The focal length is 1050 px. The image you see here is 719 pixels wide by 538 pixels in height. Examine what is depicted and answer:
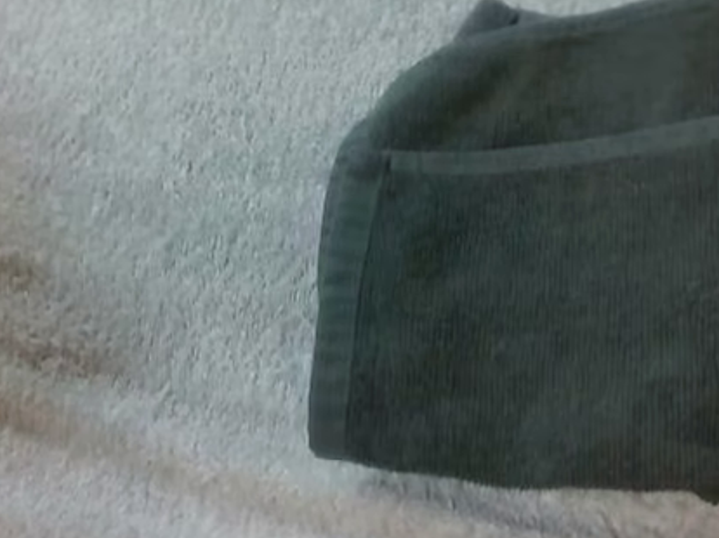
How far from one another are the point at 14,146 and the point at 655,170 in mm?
291

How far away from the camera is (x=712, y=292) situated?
342mm

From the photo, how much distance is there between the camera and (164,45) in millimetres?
476

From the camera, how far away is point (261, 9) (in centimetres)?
46.0

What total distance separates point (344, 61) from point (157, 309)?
12.8 cm

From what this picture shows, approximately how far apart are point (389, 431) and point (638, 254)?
10.7cm

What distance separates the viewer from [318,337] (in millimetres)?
401

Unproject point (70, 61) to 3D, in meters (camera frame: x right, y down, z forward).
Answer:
(-0.131, -0.094, 0.494)

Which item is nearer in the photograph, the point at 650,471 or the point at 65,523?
the point at 650,471

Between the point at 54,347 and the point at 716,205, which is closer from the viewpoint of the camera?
the point at 716,205

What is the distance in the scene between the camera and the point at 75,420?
443 mm

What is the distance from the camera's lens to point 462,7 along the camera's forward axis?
421mm

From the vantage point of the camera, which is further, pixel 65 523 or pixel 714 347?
pixel 65 523

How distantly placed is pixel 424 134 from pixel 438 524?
145 mm

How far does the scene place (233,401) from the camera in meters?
0.416

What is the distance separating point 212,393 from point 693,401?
0.186 metres

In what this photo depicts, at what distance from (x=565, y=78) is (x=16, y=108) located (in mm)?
257

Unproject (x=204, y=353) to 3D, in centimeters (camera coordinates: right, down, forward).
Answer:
(-6.2, 3.4, 42.7)

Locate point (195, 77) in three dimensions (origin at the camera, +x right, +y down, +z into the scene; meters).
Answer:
(-0.071, -0.083, 0.464)

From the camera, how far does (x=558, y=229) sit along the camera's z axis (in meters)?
0.371

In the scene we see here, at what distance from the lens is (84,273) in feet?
1.513
